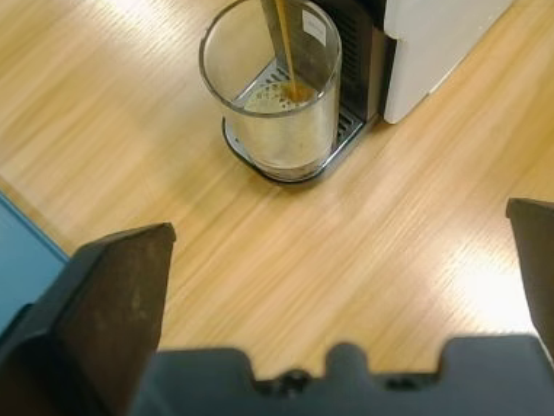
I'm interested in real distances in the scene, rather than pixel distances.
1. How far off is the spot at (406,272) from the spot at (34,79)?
32.5 cm
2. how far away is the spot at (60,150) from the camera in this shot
35.3 cm
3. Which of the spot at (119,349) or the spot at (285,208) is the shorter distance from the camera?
the spot at (119,349)
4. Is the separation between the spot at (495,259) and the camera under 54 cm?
yes
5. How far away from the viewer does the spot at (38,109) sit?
36.8 cm
